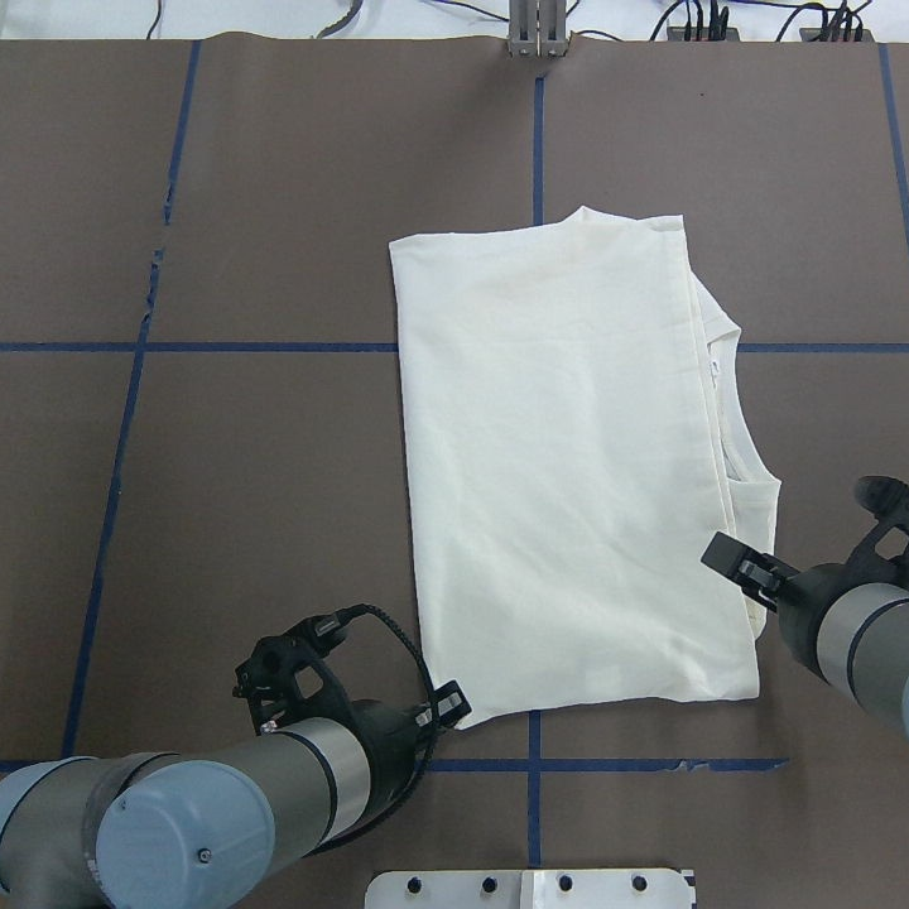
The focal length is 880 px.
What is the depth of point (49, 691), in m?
0.774
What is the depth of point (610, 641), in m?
0.771
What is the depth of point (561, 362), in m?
0.883
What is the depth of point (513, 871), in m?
0.718
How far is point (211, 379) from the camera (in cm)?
88.7
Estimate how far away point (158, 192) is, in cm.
95.8
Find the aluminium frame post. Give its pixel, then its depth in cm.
(537, 28), 99.1 cm
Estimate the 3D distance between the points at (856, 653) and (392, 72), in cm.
84.6
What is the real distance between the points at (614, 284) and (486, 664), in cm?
41.0
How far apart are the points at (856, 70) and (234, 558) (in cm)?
87.1
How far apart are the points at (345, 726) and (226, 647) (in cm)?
27.1
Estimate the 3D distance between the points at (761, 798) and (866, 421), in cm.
37.2
